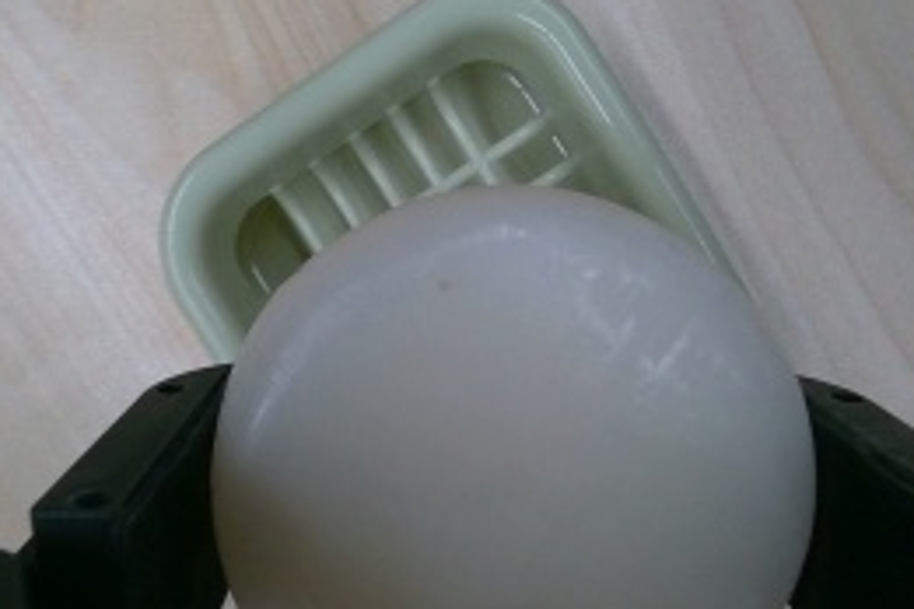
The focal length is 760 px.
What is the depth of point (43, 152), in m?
0.16
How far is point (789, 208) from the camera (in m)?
0.16
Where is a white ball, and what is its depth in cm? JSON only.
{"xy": [509, 481], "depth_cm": 7.3}
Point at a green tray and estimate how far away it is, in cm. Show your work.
Pixel: (204, 225)
Endpoints: (170, 201), (639, 117)
Span in pixels = √((639 - 170)² + (201 - 117)²) = 476 px
Real span ≈ 7.9 cm
Distance from the camera = focal length × real span / span in pixels = 760 × 7.9 / 476 = 12.6 cm
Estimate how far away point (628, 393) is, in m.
0.07
